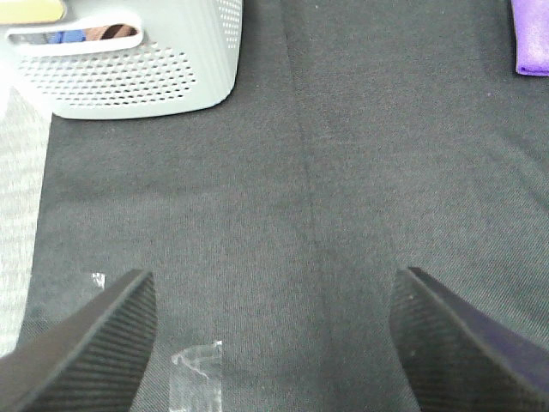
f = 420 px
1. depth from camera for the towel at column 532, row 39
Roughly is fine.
0.50 meters
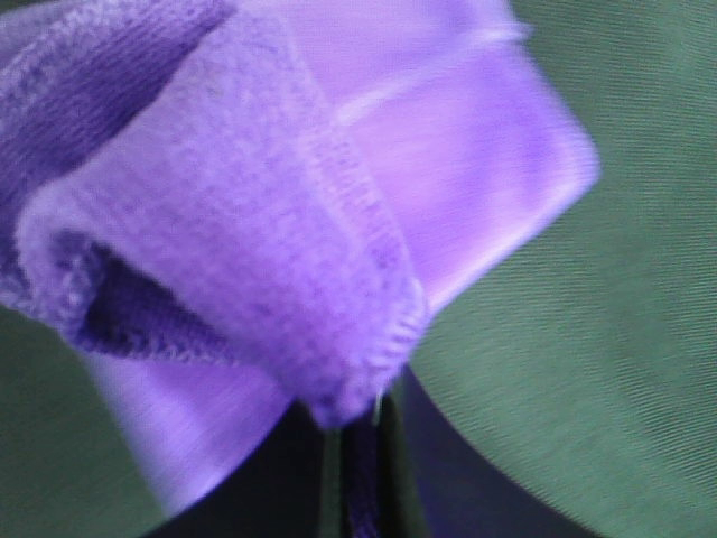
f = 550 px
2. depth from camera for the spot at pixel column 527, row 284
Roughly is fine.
0.24 meters
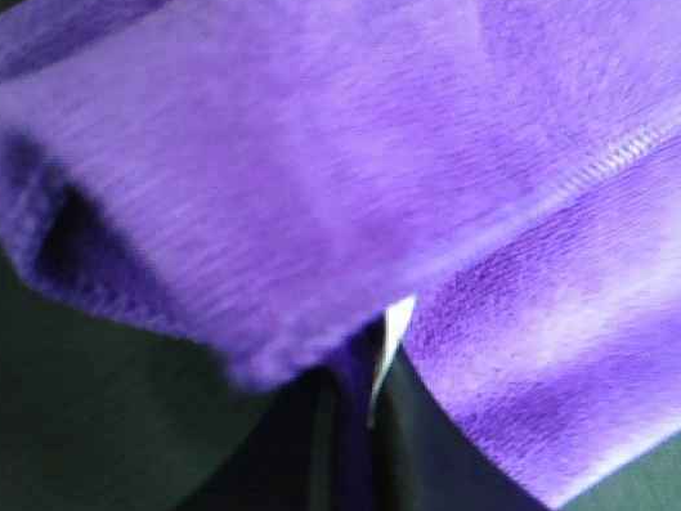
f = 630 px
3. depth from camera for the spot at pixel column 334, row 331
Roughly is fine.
0.11 meters
